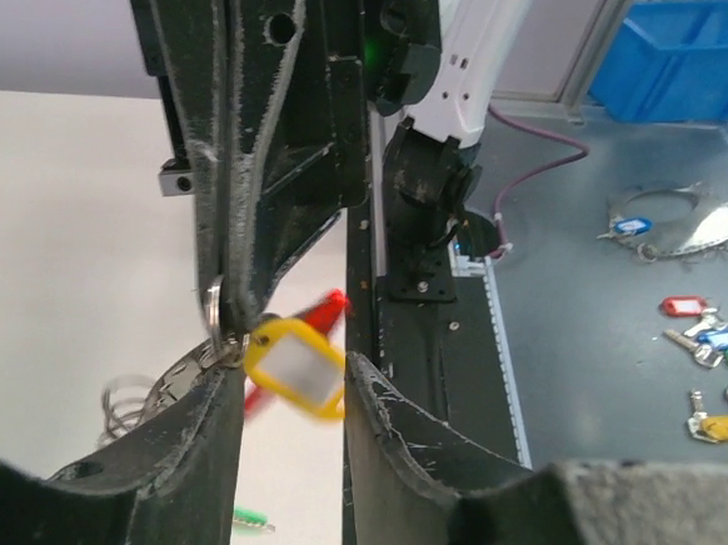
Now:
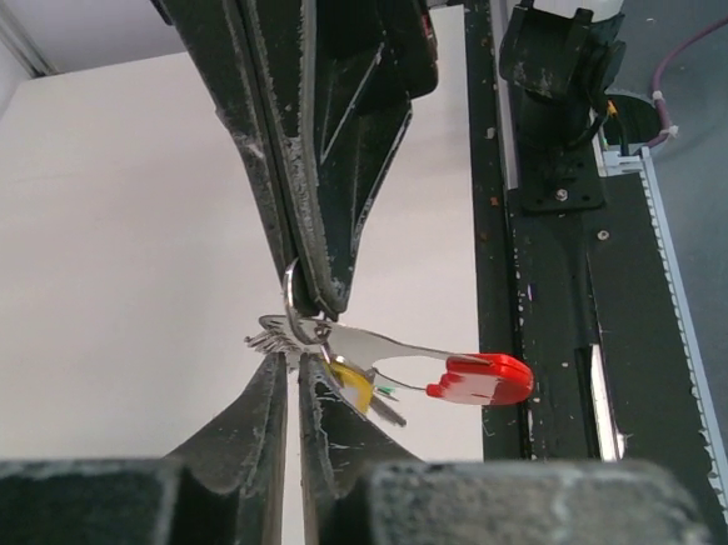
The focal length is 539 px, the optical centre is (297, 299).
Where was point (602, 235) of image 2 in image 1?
[453, 326]
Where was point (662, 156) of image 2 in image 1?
[499, 267]
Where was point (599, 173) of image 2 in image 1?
[452, 273]
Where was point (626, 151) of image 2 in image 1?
[473, 258]
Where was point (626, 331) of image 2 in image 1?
[469, 411]
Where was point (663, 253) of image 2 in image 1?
[499, 347]
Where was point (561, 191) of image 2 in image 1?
[422, 284]
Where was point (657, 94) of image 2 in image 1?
[498, 215]
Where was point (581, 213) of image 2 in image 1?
[437, 304]
